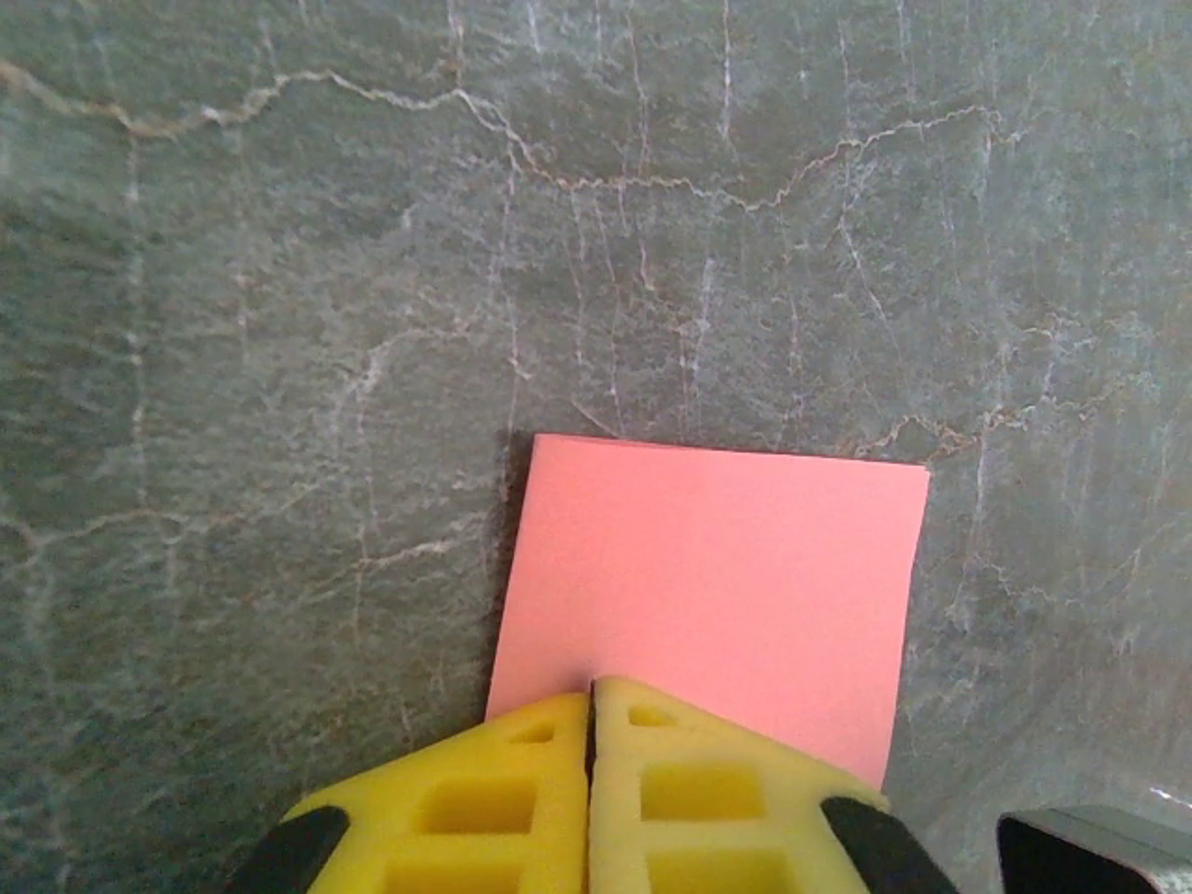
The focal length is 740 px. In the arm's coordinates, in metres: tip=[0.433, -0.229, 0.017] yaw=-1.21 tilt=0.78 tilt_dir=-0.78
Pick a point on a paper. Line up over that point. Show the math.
Paper: pixel (738, 582)
Where the gripper would land: (587, 714)
Offset right in the image ~ 0.026 m
Offset up in the image ~ 0.013 m
Image right, in the arm's axes = (cos(yaw), sin(yaw)) = (cos(-1.21), sin(-1.21)) = (0.353, -0.936)
Image up, in the arm's axes = (-sin(yaw), cos(yaw)) = (0.936, 0.353)
Move = offset right * image right + offset up * image up = 0.026 * (0.353, -0.936) + 0.013 * (0.936, 0.353) = (0.021, -0.020) m
New position = tip + move = (0.433, -0.229) + (0.021, -0.020) = (0.454, -0.249) m
Distance to move = sqrt(0.021**2 + (-0.020)**2) = 0.029 m
Already lined up (within 0.02 m)? 0.029 >= 0.02, so no
